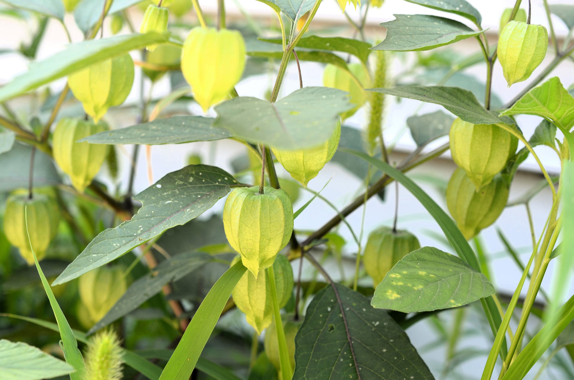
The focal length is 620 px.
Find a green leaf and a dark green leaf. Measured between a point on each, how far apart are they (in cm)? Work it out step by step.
Green leaf: at (447, 234), depth ~ 29.4 cm
Dark green leaf: at (156, 215), depth ~ 24.8 cm
Difference in the image plane ~ 13.0 cm
Depth difference = 29.4 - 24.8 = 4.6 cm
Distance = sqrt(difference in the image plane**2 + depth difference**2) = sqrt(13.0**2 + 4.6**2) = 13.8 cm
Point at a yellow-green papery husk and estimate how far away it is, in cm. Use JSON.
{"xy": [258, 225], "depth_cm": 23.7}
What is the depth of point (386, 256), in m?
0.350
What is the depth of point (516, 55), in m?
0.254
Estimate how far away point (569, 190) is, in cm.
18.4
